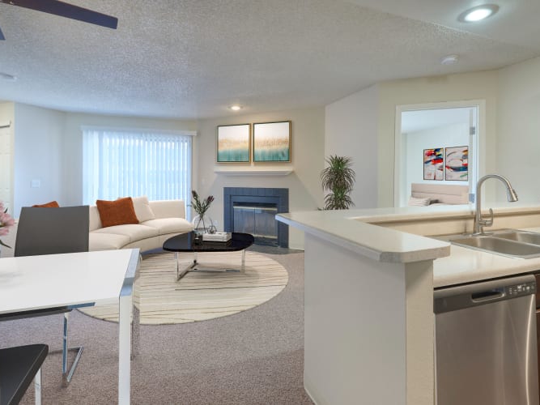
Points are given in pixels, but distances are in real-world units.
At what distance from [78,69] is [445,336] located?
426cm

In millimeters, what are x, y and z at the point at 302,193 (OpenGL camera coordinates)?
(581, 154, -5790)

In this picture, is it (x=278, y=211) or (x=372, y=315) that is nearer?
(x=372, y=315)

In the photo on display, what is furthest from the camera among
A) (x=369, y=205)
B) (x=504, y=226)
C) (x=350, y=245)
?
(x=369, y=205)

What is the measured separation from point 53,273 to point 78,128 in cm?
560

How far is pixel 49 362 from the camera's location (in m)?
2.04

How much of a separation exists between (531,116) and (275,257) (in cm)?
356

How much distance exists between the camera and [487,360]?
1.17 m

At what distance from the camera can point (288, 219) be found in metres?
1.64

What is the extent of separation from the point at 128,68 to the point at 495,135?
4307 mm

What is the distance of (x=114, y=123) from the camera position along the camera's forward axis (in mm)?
6311

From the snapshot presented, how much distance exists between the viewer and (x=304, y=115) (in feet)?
18.7

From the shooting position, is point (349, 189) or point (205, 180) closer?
point (349, 189)

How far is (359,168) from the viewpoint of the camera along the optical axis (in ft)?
14.9

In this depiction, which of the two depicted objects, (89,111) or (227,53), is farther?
(89,111)

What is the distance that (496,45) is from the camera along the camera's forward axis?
9.94ft

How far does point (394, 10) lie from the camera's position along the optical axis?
2286 millimetres

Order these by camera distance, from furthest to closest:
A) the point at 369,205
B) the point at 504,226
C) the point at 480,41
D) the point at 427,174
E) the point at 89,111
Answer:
the point at 427,174 > the point at 89,111 > the point at 369,205 > the point at 480,41 > the point at 504,226

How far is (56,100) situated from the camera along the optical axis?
507 centimetres

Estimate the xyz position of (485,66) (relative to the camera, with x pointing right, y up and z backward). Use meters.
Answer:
(2.38, 1.51, -3.58)

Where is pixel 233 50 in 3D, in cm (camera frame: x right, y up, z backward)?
(-35, 147, -308)

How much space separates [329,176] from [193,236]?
83.2 inches

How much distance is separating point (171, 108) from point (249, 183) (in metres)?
1.95
